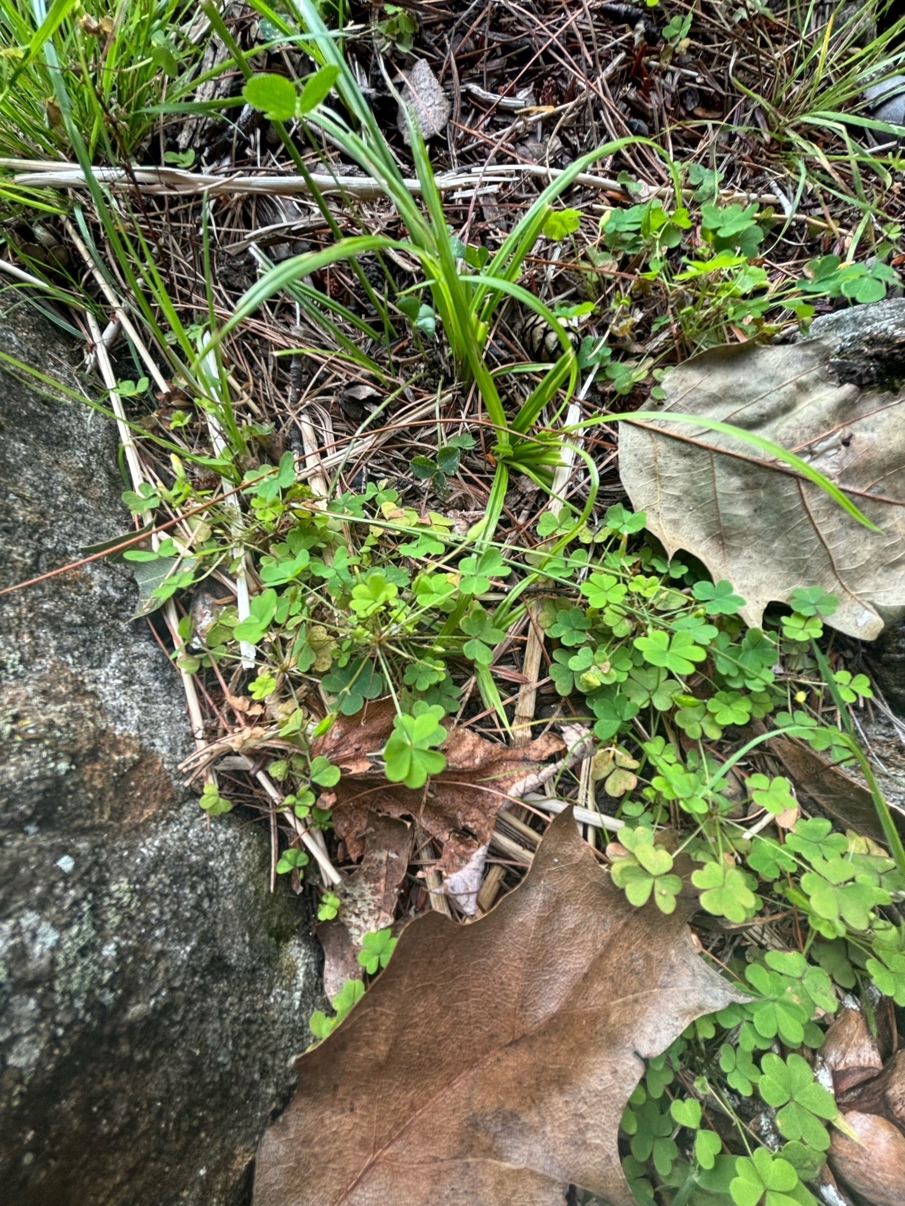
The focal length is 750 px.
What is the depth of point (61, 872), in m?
0.142
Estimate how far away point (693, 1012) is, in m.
0.154
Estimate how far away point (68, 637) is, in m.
0.169
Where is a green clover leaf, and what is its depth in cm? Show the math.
Location: (797, 1099)
Edge pixels: (769, 1052), (825, 1148)
Span in the image = sqrt((825 - 769)^2 + (1148 - 1052)^2) = 111 px
True span ≈ 2.3 cm
Distance from the camera = focal length * true span / span in the image = 750 * 2.3 / 111 = 15.5 cm
